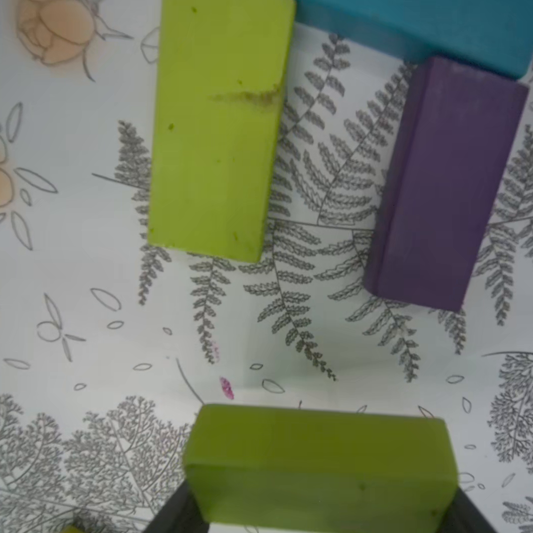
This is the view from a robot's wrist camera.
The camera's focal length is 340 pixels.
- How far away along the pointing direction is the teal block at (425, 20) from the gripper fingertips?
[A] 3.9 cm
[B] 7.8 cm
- A
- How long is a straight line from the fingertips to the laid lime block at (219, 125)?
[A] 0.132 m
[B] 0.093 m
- B
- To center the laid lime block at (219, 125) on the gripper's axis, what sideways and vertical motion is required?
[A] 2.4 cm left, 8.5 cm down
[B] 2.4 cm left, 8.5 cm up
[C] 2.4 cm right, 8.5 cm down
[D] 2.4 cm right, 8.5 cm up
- B
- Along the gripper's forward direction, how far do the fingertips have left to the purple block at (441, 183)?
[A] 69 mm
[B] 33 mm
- B
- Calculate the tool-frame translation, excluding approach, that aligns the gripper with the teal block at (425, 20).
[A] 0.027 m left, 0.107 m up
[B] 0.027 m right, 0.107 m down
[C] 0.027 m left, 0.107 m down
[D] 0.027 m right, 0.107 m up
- D
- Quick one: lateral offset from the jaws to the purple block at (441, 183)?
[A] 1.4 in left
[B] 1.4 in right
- B
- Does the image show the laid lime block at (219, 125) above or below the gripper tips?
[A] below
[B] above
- B
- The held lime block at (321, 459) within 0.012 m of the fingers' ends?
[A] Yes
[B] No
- B
